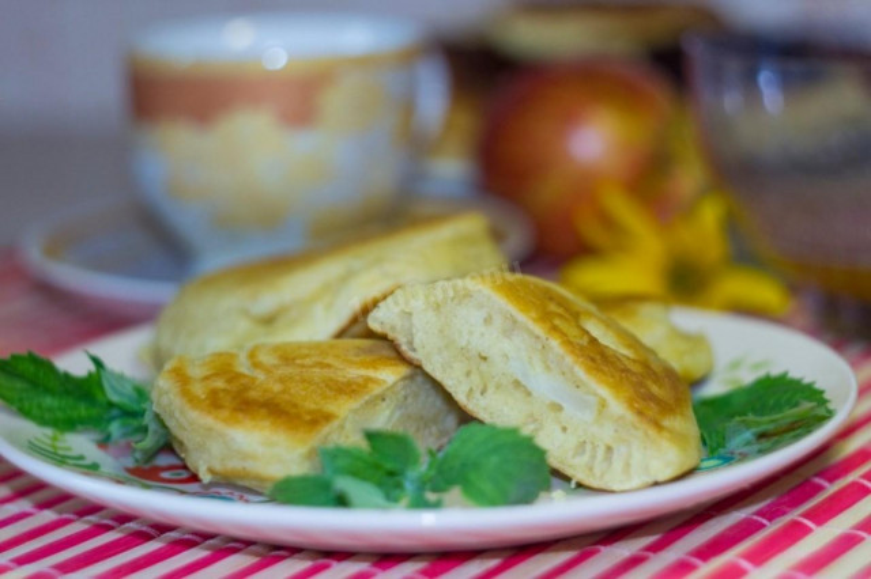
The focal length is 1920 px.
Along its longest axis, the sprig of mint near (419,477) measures 5.7 cm.
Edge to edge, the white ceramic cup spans 10.0 cm.
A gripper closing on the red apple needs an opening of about 7.0 cm.
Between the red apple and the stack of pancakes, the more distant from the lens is the red apple.
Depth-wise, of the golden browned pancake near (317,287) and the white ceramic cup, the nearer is the golden browned pancake.
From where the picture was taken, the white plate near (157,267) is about 61.7 cm away.
